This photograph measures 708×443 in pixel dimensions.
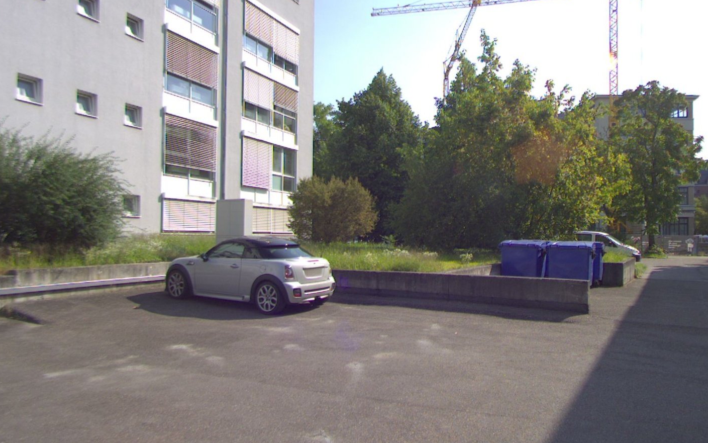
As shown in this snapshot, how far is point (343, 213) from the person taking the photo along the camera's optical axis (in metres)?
22.8

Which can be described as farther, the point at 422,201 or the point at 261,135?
the point at 261,135

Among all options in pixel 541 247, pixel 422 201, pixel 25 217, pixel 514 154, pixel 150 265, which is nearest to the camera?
pixel 25 217

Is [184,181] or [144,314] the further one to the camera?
[184,181]

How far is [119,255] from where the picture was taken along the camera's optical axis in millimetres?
11760

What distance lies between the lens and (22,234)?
10.9 metres

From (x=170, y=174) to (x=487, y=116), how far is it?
12163 mm

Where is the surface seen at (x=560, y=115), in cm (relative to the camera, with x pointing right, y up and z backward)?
(739, 366, -1729)

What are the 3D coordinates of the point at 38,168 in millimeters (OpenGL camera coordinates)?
(-6401, 1035, -10809)

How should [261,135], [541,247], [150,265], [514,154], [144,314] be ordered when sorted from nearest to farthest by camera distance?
[144,314]
[150,265]
[541,247]
[514,154]
[261,135]

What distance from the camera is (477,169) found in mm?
18809

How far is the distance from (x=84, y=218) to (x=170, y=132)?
9271 millimetres

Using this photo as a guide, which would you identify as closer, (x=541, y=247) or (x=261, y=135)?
(x=541, y=247)

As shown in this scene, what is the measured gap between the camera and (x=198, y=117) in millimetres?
20804

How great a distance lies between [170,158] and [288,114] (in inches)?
332

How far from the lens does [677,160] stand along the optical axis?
126 ft

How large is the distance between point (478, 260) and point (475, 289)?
16.5 feet

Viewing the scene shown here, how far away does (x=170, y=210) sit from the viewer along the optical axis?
19573 millimetres

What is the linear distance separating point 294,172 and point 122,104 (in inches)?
409

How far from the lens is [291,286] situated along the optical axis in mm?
9269

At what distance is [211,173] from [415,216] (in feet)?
29.2

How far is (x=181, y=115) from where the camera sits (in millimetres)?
20136

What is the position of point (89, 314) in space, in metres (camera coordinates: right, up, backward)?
(-4.44, -1.51, -8.89)
